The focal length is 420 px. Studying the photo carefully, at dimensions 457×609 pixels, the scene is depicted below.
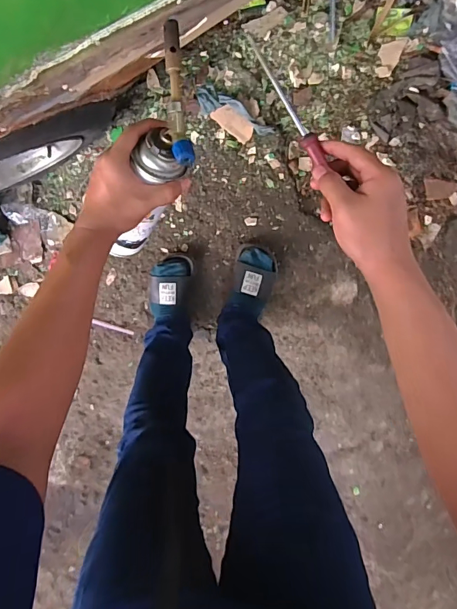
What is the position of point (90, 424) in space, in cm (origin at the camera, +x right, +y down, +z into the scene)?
(-41.2, 34.0, 128.4)

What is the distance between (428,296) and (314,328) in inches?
31.22

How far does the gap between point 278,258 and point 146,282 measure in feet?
1.170

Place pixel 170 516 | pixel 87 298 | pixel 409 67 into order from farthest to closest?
1. pixel 409 67
2. pixel 170 516
3. pixel 87 298

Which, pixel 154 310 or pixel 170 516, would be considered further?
pixel 154 310

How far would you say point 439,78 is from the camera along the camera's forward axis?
914 mm

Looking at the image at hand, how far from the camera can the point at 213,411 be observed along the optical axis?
1257mm

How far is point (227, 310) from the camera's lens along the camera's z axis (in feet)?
3.422

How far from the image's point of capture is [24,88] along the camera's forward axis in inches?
14.89

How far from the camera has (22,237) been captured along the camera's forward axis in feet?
3.440

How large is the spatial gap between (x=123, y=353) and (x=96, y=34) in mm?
938

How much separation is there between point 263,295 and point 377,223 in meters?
0.696

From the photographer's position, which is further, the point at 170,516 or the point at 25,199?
the point at 25,199

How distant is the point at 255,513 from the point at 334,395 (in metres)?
0.657

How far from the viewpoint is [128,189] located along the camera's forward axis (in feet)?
1.346

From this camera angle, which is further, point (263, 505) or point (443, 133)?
point (443, 133)

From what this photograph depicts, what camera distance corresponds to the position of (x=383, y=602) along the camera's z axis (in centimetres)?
156.4

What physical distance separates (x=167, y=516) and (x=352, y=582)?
23.5 centimetres

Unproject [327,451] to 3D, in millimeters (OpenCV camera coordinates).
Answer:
(273, 399, 1324)

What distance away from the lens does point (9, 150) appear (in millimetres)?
601

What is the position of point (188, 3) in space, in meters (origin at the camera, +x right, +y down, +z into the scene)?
(-0.039, -0.296, 0.362)

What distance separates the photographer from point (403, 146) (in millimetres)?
992

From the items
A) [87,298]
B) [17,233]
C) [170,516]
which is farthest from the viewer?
[17,233]
